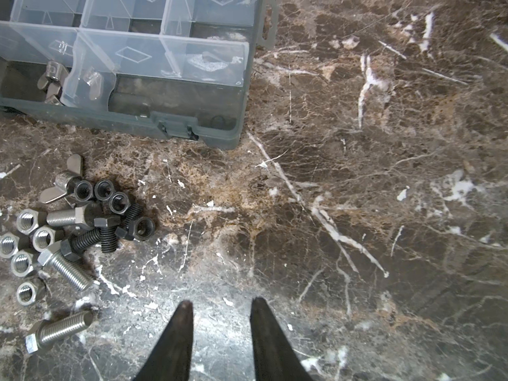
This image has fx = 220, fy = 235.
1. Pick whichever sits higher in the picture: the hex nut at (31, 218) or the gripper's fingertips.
The hex nut at (31, 218)
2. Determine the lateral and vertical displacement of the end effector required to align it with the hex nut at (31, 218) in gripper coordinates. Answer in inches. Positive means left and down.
(7.9, 1.7)
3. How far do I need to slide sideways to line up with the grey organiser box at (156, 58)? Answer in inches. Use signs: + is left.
2.3
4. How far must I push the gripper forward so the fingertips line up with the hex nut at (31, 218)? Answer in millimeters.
130
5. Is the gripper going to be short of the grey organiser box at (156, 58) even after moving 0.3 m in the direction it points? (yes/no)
No
